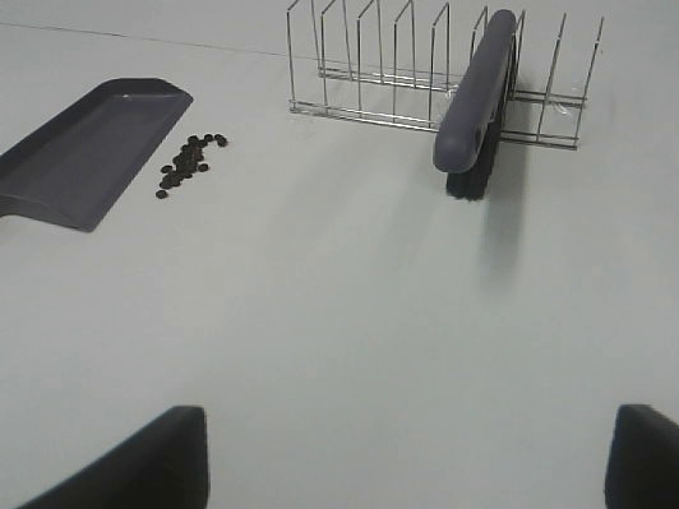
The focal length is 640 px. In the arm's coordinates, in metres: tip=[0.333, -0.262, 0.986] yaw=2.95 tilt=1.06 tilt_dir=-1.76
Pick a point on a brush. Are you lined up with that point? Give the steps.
Brush: at (475, 96)
Going straight down, the gripper lands: below the picture
Gap right in the picture ≈ 0.053 m
Gap up in the picture ≈ 0.330 m
Picture right, in the arm's axes = (cos(yaw), sin(yaw)) = (cos(2.95), sin(2.95)) = (-0.982, 0.190)
Picture up, in the arm's axes = (-sin(yaw), cos(yaw)) = (-0.190, -0.982)
Move = gap right × picture right + gap up × picture up = 0.053 × (-0.982, 0.190) + 0.330 × (-0.190, -0.982) = (-0.115, -0.314) m
Target = tip + move = (0.333, -0.262) + (-0.115, -0.314) = (0.218, -0.576) m
Distance to move = √((-0.115)² + (-0.314)²) = 0.334 m
Lined up (within 0.02 m)? 0.334 ≥ 0.02, so no
